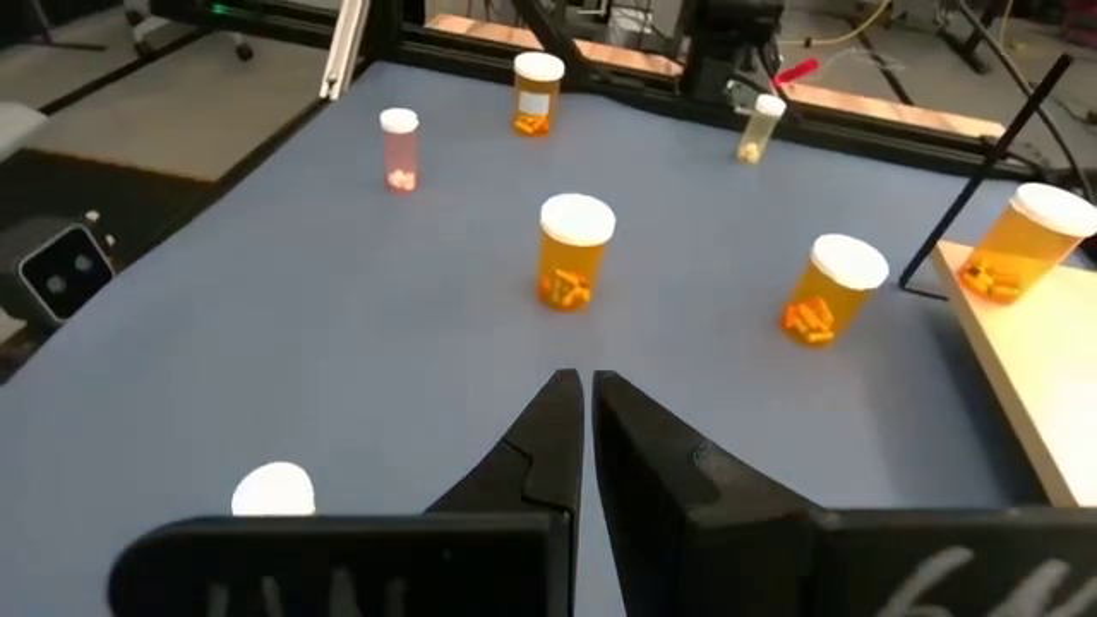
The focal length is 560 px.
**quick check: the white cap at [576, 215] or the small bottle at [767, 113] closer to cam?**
The white cap.

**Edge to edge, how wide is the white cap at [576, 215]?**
4.5 centimetres.

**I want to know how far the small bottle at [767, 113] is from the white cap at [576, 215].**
28.3 centimetres.

